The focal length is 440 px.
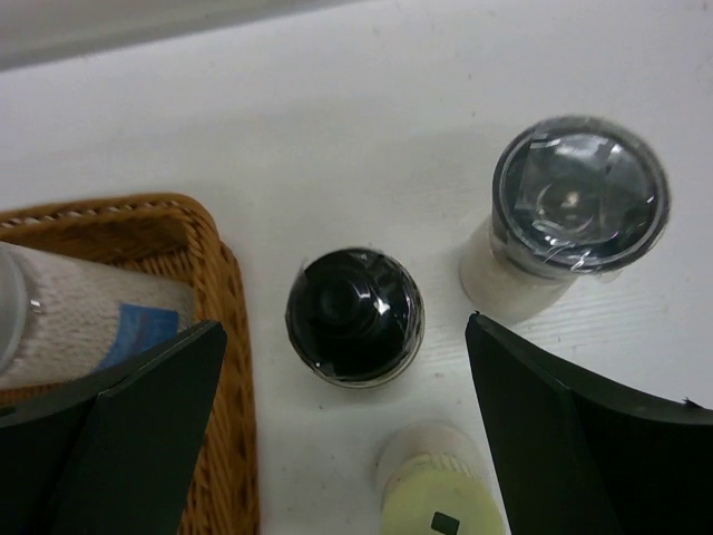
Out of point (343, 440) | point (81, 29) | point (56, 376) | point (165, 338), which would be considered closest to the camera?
point (56, 376)

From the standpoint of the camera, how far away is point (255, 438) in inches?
10.84

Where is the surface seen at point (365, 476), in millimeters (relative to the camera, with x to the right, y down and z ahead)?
(5, 126, 267)

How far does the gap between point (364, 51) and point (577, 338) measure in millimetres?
263

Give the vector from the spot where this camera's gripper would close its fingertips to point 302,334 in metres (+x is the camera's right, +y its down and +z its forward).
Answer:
(-0.017, 0.006, 0.027)

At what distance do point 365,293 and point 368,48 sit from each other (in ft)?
0.856

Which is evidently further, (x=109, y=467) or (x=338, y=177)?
(x=338, y=177)

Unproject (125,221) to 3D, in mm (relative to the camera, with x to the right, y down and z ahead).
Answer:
(-142, -31, 266)

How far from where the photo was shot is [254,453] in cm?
27.0

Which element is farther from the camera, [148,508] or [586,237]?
[586,237]

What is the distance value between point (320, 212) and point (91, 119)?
0.706 feet

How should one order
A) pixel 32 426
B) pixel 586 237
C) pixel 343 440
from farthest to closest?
1. pixel 343 440
2. pixel 586 237
3. pixel 32 426

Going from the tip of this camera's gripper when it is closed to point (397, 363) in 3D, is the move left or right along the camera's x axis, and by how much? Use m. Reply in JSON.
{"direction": "right", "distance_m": 0.021}

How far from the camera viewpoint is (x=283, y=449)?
27.7 centimetres

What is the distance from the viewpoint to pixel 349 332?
0.163 metres

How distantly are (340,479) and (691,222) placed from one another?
0.917ft

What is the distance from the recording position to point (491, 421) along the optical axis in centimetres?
12.1

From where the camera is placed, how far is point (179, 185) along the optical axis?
33.3 cm

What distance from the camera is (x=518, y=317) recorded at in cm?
27.2

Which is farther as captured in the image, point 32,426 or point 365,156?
point 365,156

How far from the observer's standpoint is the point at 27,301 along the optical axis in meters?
0.156

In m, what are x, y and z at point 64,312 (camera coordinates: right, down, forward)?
(-0.117, 0.016, 0.172)

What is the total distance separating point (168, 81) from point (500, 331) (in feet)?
1.158

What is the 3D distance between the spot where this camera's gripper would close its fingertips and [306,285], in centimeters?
2.6

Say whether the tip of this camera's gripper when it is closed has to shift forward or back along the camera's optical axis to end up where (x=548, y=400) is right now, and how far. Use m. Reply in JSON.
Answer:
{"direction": "back", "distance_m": 0.064}

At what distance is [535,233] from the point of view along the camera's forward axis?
162 millimetres

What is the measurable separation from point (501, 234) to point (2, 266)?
182 millimetres
